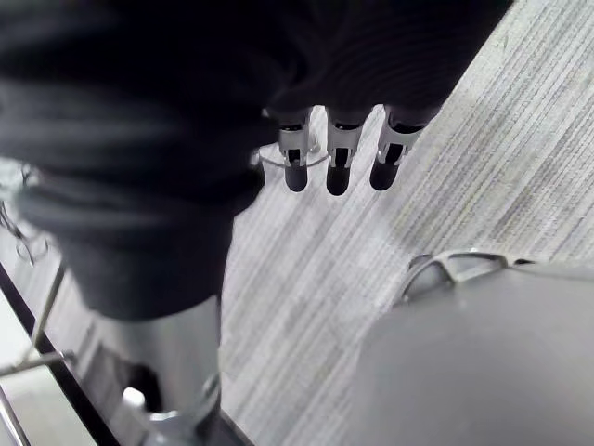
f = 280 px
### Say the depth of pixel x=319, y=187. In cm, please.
59.6 centimetres.

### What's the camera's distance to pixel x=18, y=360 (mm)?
889 millimetres.

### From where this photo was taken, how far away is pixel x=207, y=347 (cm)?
7.8 centimetres.

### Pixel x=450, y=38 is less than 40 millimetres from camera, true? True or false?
False.

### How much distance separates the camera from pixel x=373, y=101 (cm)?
9.0 centimetres.

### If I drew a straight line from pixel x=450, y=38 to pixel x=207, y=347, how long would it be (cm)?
10.0 centimetres.

